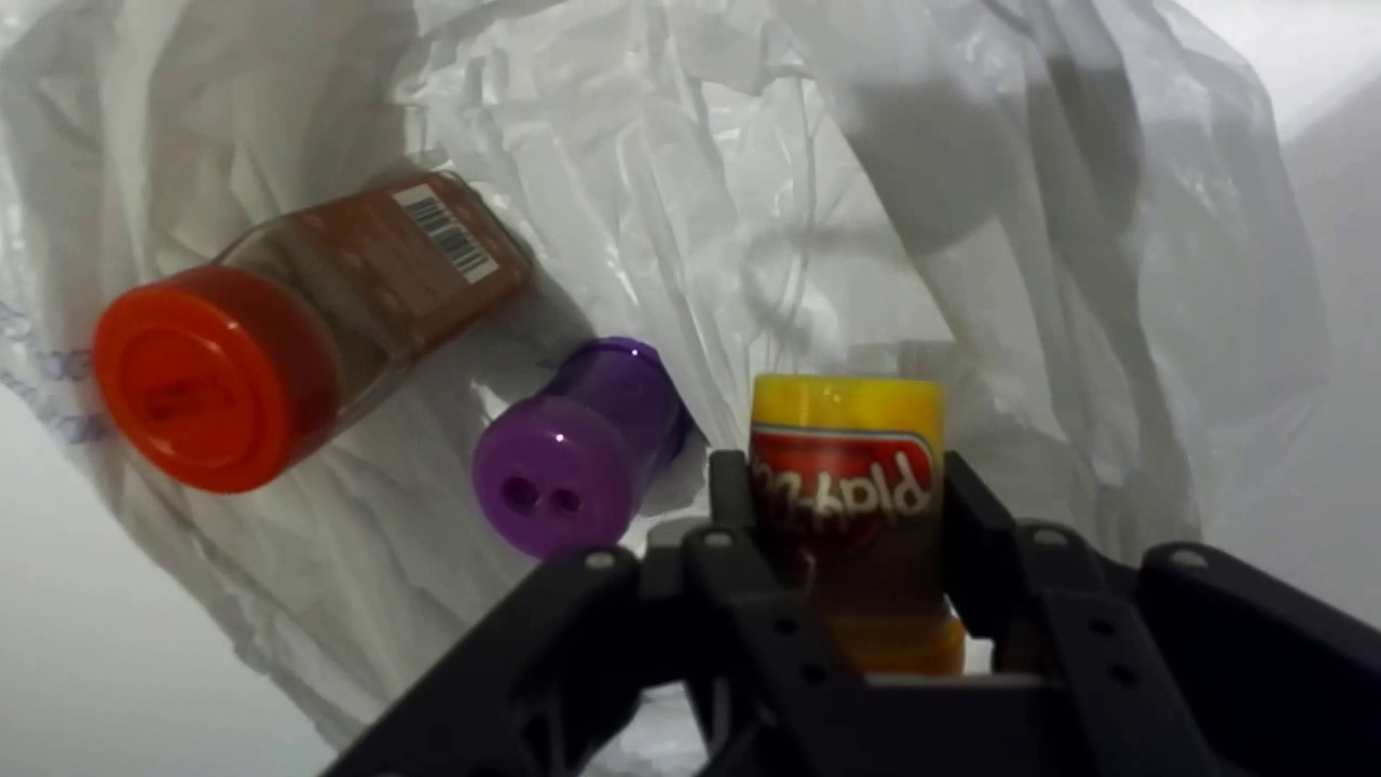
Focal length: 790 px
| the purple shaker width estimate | 3.9 cm |
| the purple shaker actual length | 6.5 cm |
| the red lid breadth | 4.4 cm |
